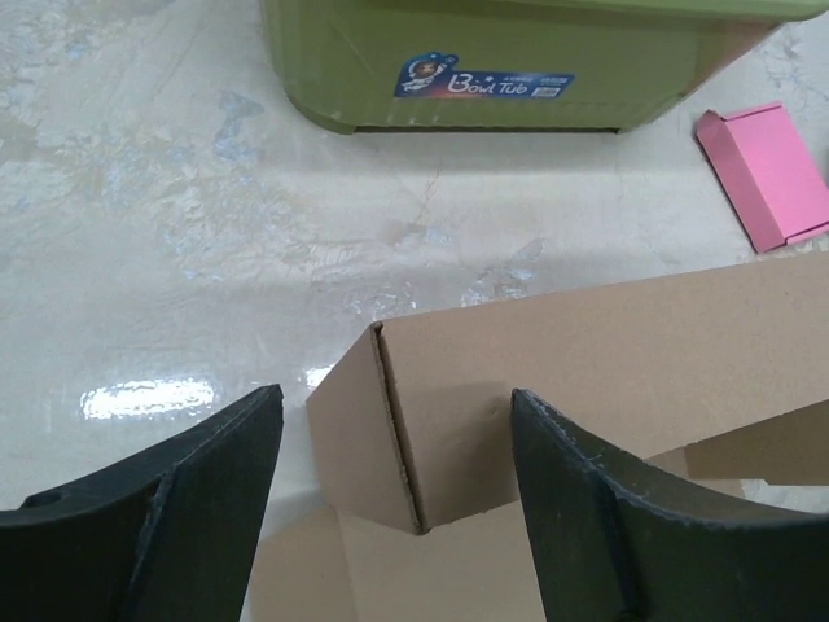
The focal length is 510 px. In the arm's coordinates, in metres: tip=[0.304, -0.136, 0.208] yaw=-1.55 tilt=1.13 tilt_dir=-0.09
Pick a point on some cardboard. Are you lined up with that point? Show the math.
Cardboard: pixel (669, 363)
Spot straight below the gripper: (390, 401)
Error right in the image ≈ 0.104 m
Error up in the image ≈ 0.016 m
Image right, in the arm's axes = (cos(yaw), sin(yaw)) = (cos(-1.55), sin(-1.55)) = (0.021, -1.000)
Image up, in the arm's axes = (-sin(yaw), cos(yaw)) = (1.000, 0.021)
Move = error right × image right + error up × image up = 0.104 × (0.021, -1.000) + 0.016 × (1.000, 0.021) = (0.018, -0.104) m
Target = tip + move = (0.304, -0.136) + (0.018, -0.104) = (0.322, -0.240) m
Length of the move = √(0.018² + (-0.104)²) = 0.106 m
Lined up (within 0.02 m)? 0.106 ≥ 0.02, so no
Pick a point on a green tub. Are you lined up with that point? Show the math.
Green tub: pixel (360, 64)
Spot straight below the gripper: (390, 401)
Error right in the image ≈ -0.005 m
Error up in the image ≈ 0.202 m
Image right, in the arm's axes = (cos(yaw), sin(yaw)) = (cos(-1.55), sin(-1.55)) = (0.021, -1.000)
Image up, in the arm's axes = (-sin(yaw), cos(yaw)) = (1.000, 0.021)
Move = error right × image right + error up × image up = -0.005 × (0.021, -1.000) + 0.202 × (1.000, 0.021) = (0.202, 0.009) m
Target = tip + move = (0.304, -0.136) + (0.202, 0.009) = (0.506, -0.127) m
Length of the move = √(0.202² + 0.009²) = 0.202 m
Lined up (within 0.02 m)? 0.202 ≥ 0.02, so no
